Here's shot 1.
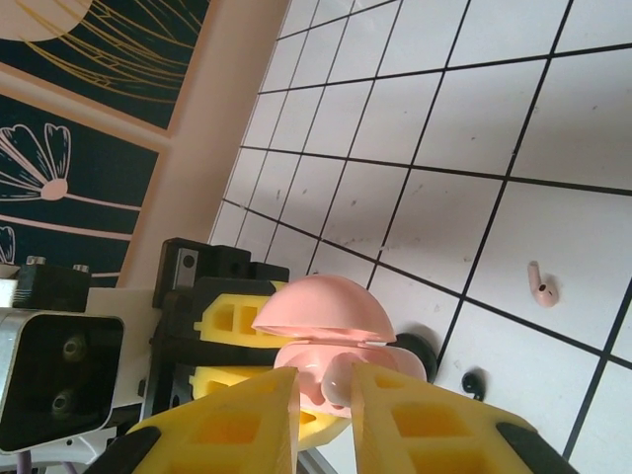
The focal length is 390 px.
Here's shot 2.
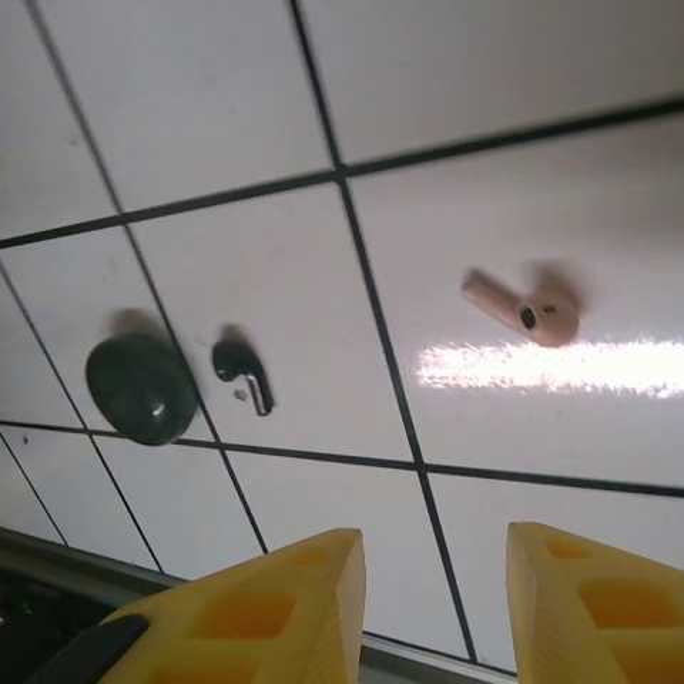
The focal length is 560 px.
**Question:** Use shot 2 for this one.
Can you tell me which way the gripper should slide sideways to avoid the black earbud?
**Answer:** right

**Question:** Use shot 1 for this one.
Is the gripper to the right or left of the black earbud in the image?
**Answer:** left

